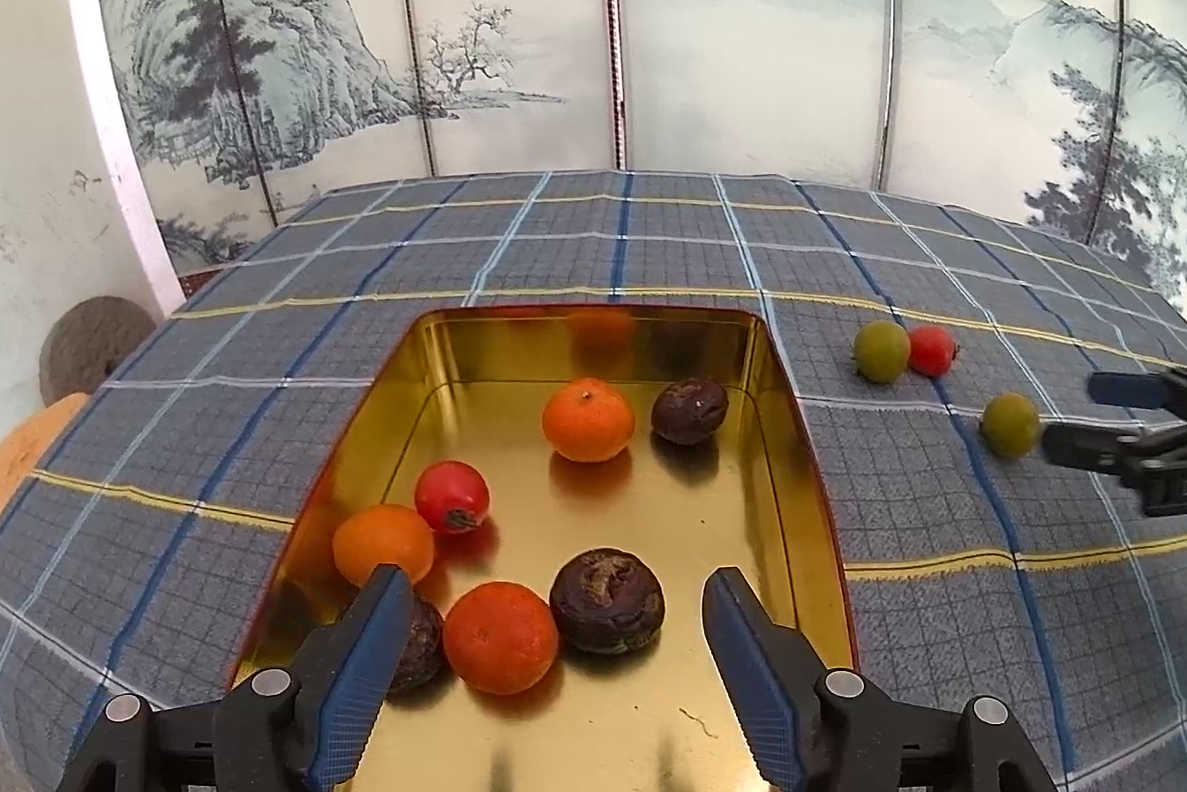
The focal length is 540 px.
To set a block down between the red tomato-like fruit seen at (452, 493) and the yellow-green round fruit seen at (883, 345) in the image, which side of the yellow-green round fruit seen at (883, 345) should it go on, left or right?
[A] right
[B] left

[B]

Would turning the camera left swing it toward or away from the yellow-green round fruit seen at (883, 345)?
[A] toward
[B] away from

[B]

